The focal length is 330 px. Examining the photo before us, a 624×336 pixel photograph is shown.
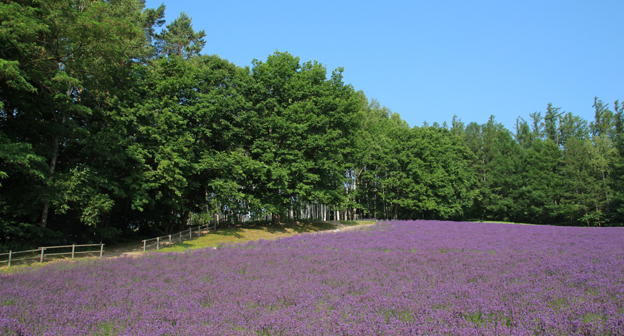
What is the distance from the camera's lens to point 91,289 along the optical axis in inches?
361

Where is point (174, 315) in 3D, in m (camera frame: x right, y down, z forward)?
(-2.69, 2.88, 6.53)

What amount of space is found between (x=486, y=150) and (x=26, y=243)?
71.9 m

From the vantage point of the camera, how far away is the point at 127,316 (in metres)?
6.62

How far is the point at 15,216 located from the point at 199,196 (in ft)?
46.5

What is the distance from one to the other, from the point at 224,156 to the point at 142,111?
6.93 metres

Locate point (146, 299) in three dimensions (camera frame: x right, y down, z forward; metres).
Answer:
(-3.91, 3.11, 7.92)

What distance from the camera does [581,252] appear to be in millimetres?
13805

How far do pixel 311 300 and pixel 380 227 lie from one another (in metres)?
20.8

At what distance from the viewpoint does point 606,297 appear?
7215 mm

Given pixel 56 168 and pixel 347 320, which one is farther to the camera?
pixel 56 168

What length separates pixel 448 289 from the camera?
25.9 ft

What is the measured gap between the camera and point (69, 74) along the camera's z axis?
18.7 meters

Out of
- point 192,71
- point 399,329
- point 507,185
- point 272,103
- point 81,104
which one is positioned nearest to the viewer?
point 399,329

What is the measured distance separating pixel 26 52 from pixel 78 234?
39.8 feet

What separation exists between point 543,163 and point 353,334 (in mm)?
63598

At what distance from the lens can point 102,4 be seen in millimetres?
18594

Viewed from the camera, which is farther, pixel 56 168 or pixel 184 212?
pixel 184 212

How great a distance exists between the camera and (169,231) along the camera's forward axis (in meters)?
29.0

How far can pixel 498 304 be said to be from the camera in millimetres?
6676

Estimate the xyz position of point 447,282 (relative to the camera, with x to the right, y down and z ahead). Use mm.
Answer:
(3555, 3006, 8766)

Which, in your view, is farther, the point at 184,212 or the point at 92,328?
the point at 184,212

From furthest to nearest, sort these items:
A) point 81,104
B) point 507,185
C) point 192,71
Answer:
point 507,185 > point 192,71 > point 81,104
